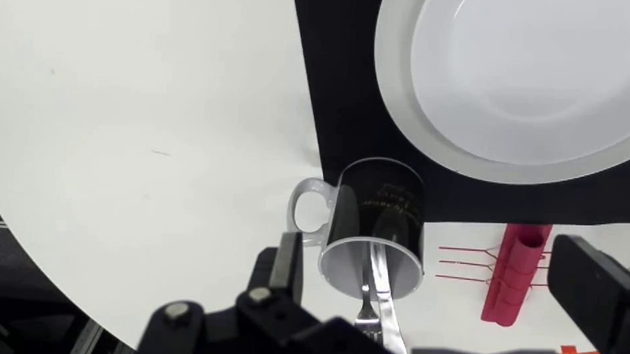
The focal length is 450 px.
nearer the camera, the mug seen at [382, 203] or the pink holder seen at [516, 273]: mug
the black mat seen at [343, 73] depth estimate (m): 0.37
the silver knife seen at [386, 309] distance to camera (m): 0.39
